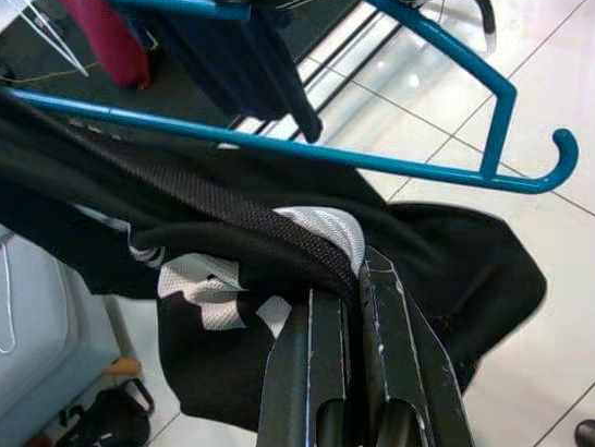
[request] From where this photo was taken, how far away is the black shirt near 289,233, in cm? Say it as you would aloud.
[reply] Nine centimetres.
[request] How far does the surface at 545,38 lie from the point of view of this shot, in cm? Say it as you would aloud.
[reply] One hundred nine centimetres.
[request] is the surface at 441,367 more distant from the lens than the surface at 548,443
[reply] No.
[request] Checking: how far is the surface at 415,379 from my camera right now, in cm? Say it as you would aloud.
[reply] Seven centimetres.
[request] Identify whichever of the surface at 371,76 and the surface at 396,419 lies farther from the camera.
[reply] The surface at 371,76.
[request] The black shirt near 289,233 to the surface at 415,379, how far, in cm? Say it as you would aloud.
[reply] Four centimetres.
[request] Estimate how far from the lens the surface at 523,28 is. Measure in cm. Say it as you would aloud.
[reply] One hundred fourteen centimetres.
